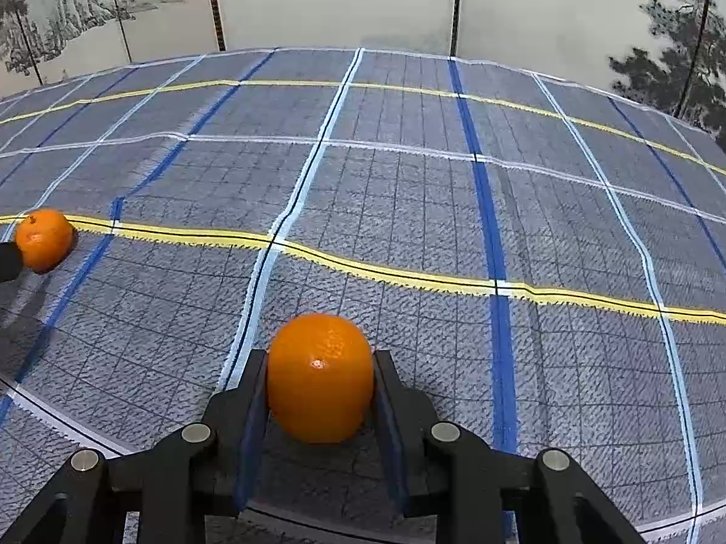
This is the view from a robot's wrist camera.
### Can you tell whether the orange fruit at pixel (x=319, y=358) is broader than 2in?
no

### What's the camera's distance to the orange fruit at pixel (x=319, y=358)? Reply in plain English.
From where the picture was taken, the orange fruit at pixel (x=319, y=358) is about 3.9in away.

